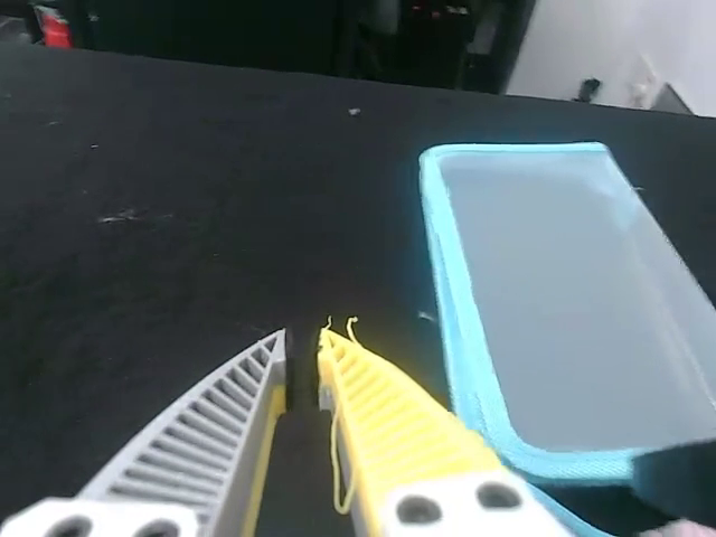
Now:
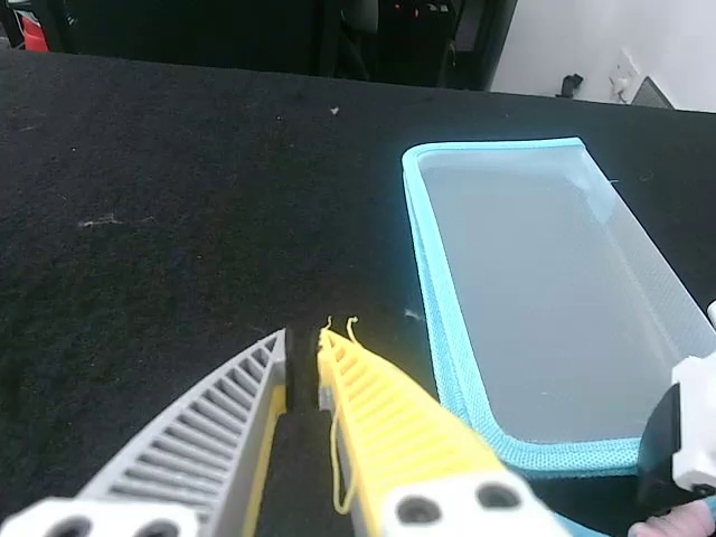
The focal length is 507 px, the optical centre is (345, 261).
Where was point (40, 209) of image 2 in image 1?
[57, 204]
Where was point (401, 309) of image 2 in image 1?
[414, 311]
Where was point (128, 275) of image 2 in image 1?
[141, 272]
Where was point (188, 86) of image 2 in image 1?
[207, 85]
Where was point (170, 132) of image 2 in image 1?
[188, 130]
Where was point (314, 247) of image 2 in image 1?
[328, 249]
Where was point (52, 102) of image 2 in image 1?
[72, 98]
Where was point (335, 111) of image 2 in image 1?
[353, 112]
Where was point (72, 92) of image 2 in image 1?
[92, 89]
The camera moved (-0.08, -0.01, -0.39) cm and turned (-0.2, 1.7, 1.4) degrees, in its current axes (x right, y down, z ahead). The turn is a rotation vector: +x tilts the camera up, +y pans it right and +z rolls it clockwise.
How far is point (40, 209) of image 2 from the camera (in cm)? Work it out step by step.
Same point in image 1: (57, 204)
Lens distortion: small
Corrected for the turn = (57, 204) rotated by (0.2, -1.7, -1.4) degrees = (35, 209)
Disparity in x = 35 − 40 = -5 px, too small to triangulate
Estimated depth ≈ 29.9 cm
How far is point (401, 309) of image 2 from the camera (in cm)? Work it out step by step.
Same point in image 1: (414, 311)
Lens distortion: small
Corrected for the turn = (414, 311) rotated by (0.2, -1.7, -1.4) degrees = (400, 308)
Disparity in x = 400 − 401 = -1 px, too small to triangulate
Estimated depth ≈ 26.8 cm
